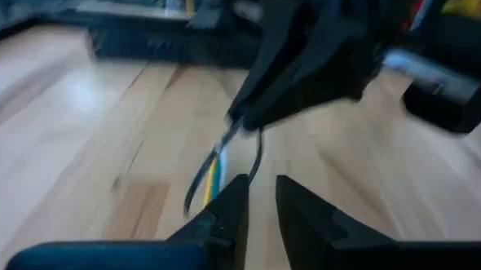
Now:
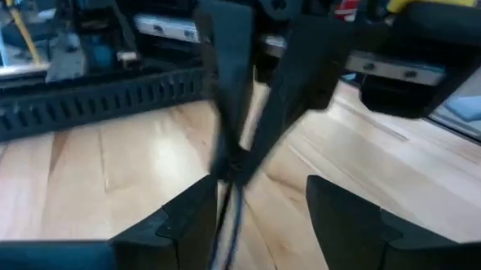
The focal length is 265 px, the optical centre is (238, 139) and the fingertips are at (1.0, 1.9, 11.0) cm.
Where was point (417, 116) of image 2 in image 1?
[456, 129]
